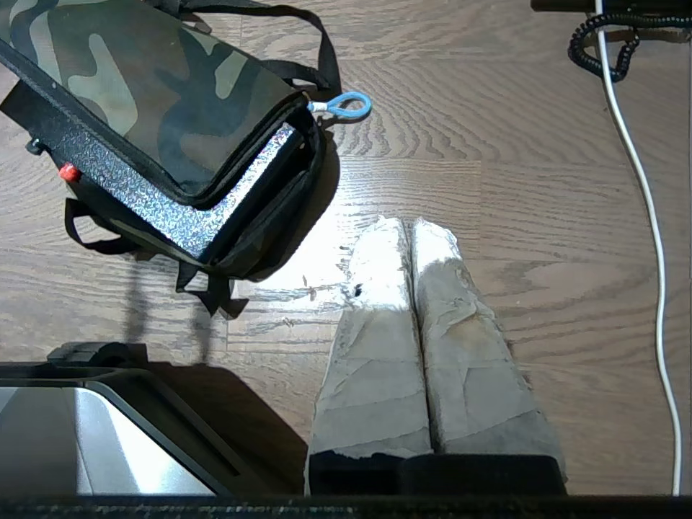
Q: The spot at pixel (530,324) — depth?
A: approximately 0.601 m
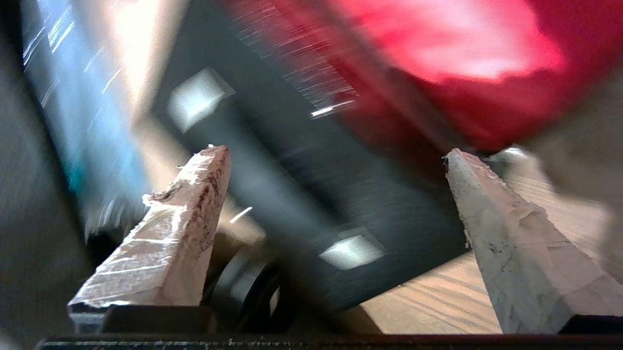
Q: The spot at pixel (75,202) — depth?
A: approximately 0.630 m
